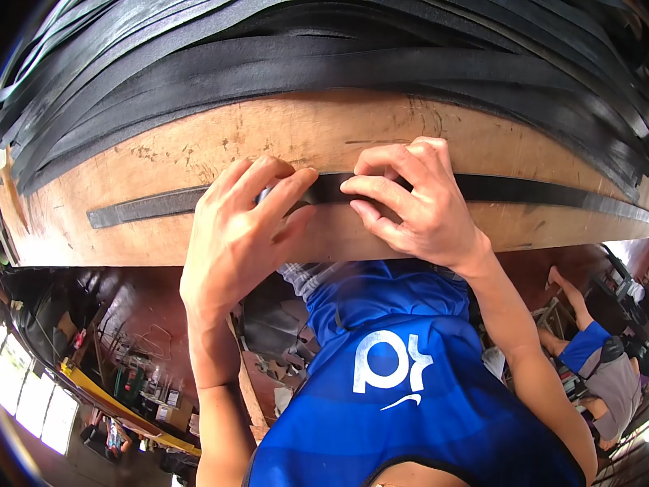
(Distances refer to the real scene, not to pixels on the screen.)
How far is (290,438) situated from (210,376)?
146mm

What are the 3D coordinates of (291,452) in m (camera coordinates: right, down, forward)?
(-0.035, 0.191, 0.168)

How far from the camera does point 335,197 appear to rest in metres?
0.235

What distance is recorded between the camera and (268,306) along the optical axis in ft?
4.214

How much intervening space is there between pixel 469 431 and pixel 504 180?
267 mm

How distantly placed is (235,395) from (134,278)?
1.707 meters

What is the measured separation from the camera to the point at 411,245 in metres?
0.215

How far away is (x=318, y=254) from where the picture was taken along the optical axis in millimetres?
281

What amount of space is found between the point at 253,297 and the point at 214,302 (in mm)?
1174

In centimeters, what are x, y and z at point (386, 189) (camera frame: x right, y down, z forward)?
(4.7, -4.1, 18.2)

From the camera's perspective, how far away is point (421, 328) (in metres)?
0.310

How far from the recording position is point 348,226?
0.842 feet

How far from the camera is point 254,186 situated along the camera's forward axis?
0.545 feet

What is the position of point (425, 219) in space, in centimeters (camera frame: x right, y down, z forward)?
(7.5, -1.8, 17.5)

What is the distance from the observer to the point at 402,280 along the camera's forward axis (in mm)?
392

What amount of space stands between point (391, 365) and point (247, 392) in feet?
3.148

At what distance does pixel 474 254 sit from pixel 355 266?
0.772 ft

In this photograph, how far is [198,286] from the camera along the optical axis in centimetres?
17.6
